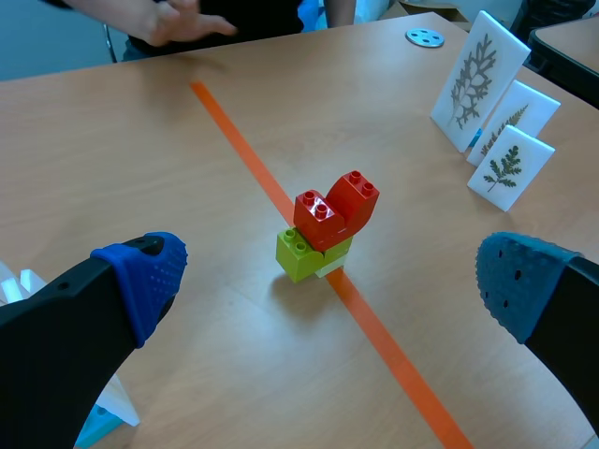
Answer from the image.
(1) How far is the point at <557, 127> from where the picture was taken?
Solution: 543 millimeters.
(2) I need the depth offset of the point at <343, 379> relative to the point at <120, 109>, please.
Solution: -172 millimeters.
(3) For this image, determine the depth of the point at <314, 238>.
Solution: 293 millimeters.
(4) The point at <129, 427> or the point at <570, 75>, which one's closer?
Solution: The point at <129, 427>.
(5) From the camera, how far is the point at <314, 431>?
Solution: 274 millimeters.
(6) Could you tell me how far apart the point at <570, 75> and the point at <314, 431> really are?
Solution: 809 millimeters.
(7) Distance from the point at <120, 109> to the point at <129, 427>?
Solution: 380 millimeters.
